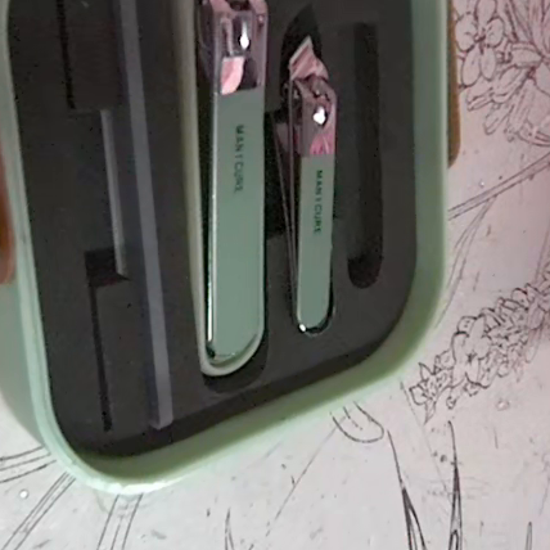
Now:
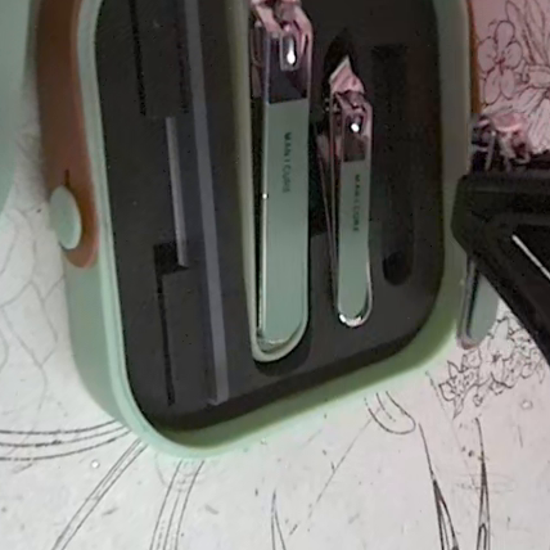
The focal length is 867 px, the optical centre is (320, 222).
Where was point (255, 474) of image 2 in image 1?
[206, 494]
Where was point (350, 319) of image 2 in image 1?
[311, 326]
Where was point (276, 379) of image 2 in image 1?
[229, 396]
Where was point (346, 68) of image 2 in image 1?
[307, 51]
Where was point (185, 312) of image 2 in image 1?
[122, 327]
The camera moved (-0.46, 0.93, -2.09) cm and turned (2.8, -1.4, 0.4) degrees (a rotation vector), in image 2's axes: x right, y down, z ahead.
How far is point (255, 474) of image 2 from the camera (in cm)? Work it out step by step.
Same point in image 1: (206, 494)
Lens distortion: small, but non-square pixels can throw off triangulation
Depth by eye ≈ 22.0 cm
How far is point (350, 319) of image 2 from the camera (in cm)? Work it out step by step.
Same point in image 1: (311, 326)
Lens distortion: small, but non-square pixels can throw off triangulation
Depth by eye ≈ 21.4 cm
